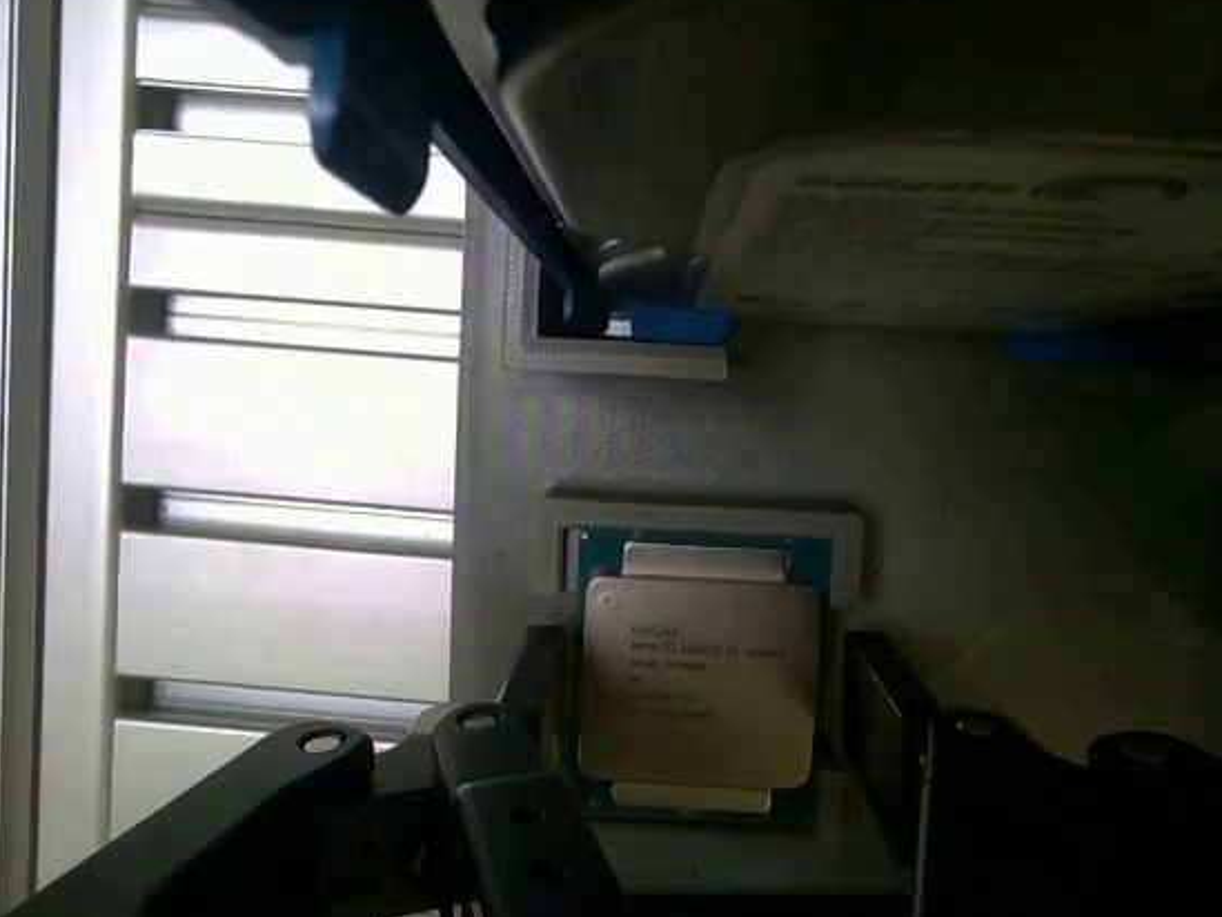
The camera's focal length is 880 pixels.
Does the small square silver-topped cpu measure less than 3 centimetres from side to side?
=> No.
